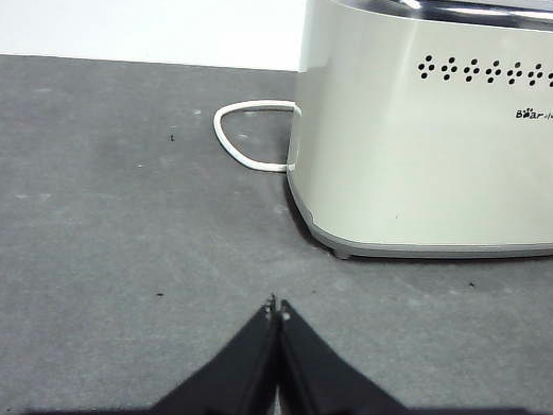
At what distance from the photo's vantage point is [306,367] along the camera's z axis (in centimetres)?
9.1

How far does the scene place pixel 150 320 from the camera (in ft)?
0.95

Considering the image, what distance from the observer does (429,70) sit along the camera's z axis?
0.27 m

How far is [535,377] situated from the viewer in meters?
0.28

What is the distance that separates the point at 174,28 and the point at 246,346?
0.72 meters

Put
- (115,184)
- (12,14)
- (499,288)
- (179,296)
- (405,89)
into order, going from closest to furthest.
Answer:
(405,89), (179,296), (499,288), (115,184), (12,14)

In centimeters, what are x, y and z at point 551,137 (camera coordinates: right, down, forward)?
(17.3, -4.4, 30.6)

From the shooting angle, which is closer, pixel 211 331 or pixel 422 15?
pixel 422 15

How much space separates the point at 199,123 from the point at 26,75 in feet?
0.86

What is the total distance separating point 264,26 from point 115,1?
220 mm

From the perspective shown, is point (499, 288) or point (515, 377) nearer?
point (515, 377)

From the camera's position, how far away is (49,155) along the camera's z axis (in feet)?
1.50

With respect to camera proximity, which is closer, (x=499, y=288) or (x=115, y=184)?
(x=499, y=288)

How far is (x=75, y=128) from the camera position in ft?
1.68

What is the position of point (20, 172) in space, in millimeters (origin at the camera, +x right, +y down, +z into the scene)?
(-224, -31, 425)

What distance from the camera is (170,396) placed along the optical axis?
0.270ft

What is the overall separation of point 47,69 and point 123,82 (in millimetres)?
112

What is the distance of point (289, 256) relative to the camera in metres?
0.36

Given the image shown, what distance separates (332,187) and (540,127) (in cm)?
13.3

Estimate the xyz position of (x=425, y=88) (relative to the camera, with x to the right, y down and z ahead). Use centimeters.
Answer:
(8.5, -6.8, 27.8)

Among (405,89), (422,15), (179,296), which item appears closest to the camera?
(422,15)

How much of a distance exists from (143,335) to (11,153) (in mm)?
275

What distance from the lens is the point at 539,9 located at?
0.870 ft
